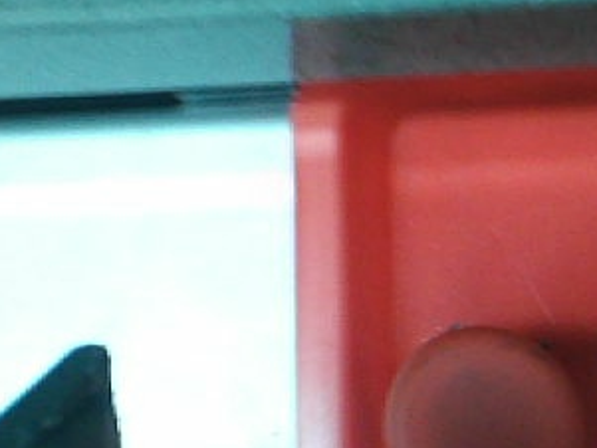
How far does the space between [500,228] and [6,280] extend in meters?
0.143

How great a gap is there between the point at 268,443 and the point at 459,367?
3.69 inches

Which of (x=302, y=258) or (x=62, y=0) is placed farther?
(x=302, y=258)

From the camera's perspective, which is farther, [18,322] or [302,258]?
[18,322]

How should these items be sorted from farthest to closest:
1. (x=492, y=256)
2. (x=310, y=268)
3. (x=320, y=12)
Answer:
(x=492, y=256), (x=310, y=268), (x=320, y=12)

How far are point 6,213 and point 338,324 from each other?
111 millimetres

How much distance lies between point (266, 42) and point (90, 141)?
10.6cm

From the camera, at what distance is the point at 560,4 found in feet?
0.605

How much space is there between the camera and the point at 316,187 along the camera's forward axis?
251mm

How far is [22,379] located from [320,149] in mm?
109

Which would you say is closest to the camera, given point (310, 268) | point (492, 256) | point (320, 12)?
point (320, 12)

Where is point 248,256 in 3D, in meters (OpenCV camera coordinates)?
(-0.014, 0.009, 0.282)

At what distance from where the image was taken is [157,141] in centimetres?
29.1

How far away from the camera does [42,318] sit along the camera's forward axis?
11.34 inches

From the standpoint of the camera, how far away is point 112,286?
0.286m

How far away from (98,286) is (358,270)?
8.1 centimetres

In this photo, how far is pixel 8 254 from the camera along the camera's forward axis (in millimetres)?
292

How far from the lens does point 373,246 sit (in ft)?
0.861

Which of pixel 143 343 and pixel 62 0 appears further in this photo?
pixel 143 343

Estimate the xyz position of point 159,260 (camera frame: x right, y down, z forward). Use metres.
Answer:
(-0.040, 0.010, 0.286)

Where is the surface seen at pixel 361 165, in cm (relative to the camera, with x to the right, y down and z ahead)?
(1.7, -1.6, 26.1)

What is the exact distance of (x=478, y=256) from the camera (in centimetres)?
27.2

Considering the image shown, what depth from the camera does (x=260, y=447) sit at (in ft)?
0.898
